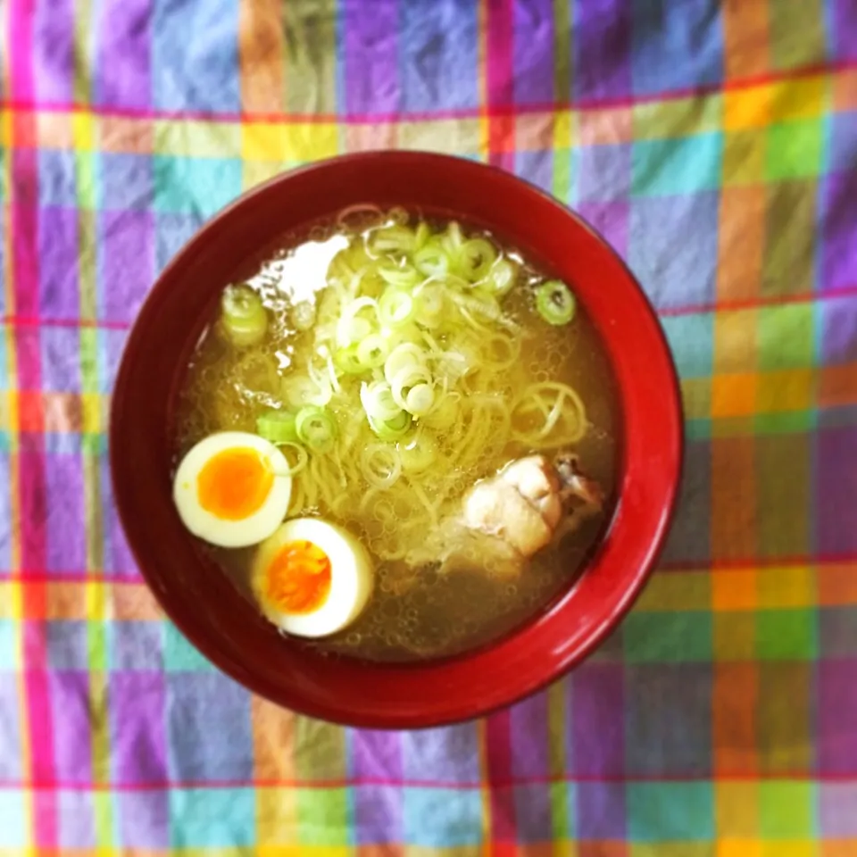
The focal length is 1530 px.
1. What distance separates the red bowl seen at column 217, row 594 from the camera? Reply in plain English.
The red bowl seen at column 217, row 594 has a depth from the camera of 57.1 cm.
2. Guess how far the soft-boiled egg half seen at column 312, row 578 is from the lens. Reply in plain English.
The camera sees the soft-boiled egg half seen at column 312, row 578 at a depth of 56.1 cm.
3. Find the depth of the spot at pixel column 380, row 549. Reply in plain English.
The spot at pixel column 380, row 549 is at a depth of 56.0 cm.
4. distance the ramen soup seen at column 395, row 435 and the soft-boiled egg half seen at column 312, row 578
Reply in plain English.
The real-world distance between the ramen soup seen at column 395, row 435 and the soft-boiled egg half seen at column 312, row 578 is approximately 7.0 cm.
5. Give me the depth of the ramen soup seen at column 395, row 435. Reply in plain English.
The distance between the lens and the ramen soup seen at column 395, row 435 is 52.7 cm.
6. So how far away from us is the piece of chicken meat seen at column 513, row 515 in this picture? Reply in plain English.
The piece of chicken meat seen at column 513, row 515 appears at a camera distance of 55.2 cm.
